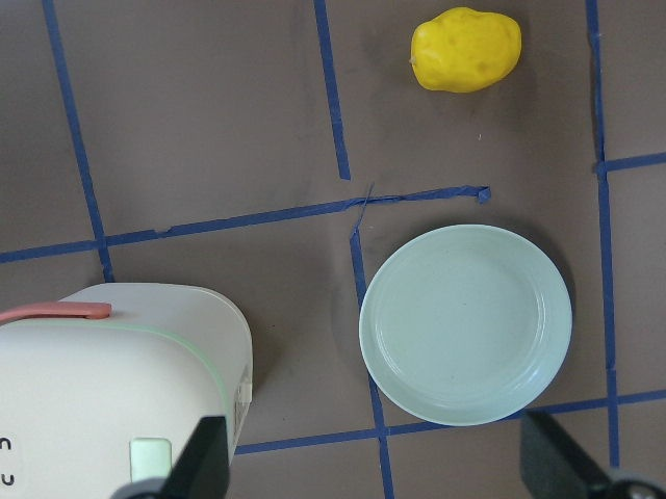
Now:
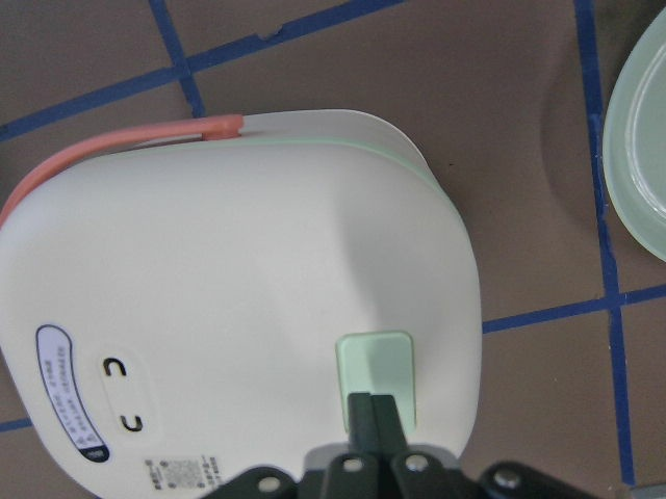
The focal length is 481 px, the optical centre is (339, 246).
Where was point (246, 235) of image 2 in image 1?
[90, 379]
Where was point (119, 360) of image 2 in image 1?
[8, 439]
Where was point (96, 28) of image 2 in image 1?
[48, 210]
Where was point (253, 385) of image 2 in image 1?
[82, 462]
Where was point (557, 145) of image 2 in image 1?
[340, 322]
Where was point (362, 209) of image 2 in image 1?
[153, 372]
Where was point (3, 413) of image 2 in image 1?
out of view
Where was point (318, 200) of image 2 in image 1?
[131, 365]
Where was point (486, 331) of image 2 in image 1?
[294, 445]
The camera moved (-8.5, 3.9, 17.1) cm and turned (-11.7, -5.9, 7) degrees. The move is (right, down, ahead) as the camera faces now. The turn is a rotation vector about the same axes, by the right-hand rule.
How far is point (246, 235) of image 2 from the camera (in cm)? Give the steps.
Match in image 1: (90, 379)
Lens distortion: small
Without the rotation = (90, 379) rotated by (11.7, 5.9, -7) degrees = (169, 298)
Disparity in x = 169 − 246 = -77 px
Pixels from centre = 169 − 339 = -170 px
Depth = (focal length × move right − pixels from centre × move ahead) ÷ disparity = (481 × (-8.5) − (-170) × 17.1) ÷ (-77) = (-4088.5 − (-2907)) ÷ (-77) = -1181.5 ÷ (-77) = 15.3 cm
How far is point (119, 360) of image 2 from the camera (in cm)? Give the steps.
Match in image 1: (8, 439)
Lens distortion: small
Without the rotation = (8, 439) rotated by (11.7, 5.9, -7) degrees = (111, 356)
Disparity in x = 111 − 119 = -8 px, too small to triangulate
Depth by eye ≈ 17.2 cm
